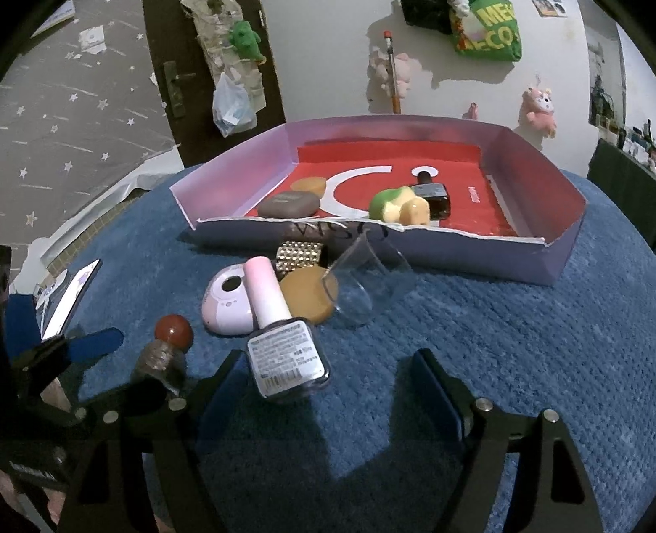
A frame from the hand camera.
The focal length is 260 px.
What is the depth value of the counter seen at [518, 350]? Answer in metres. 0.105m
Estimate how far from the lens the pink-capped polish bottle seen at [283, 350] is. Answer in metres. 0.109m
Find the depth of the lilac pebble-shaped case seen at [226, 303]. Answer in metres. 0.138m
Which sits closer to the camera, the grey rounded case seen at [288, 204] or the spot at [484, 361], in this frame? The spot at [484, 361]
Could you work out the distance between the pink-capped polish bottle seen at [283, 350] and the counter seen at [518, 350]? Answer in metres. 0.123m
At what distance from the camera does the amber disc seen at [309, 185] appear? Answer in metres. 0.261m
